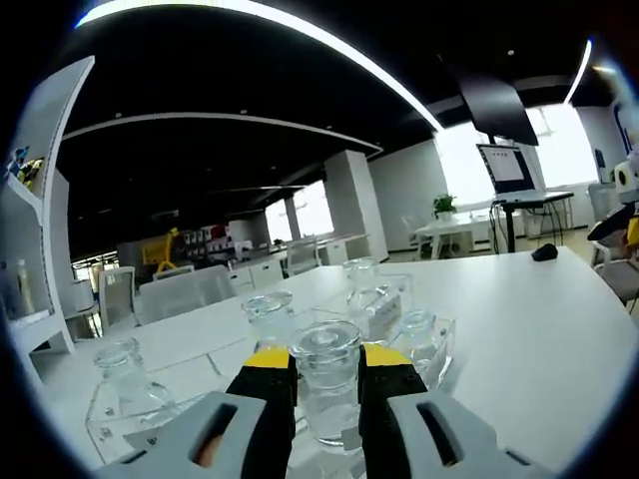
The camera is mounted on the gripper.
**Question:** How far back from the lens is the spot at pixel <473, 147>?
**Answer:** approximately 3.36 m

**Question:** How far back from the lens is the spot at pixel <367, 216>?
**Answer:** approximately 4.31 m

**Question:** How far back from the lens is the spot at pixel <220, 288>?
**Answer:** approximately 0.89 m

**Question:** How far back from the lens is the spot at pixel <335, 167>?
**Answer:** approximately 4.41 m

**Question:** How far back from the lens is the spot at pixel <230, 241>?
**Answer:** approximately 5.43 m

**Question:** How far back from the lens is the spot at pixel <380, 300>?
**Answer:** approximately 0.21 m

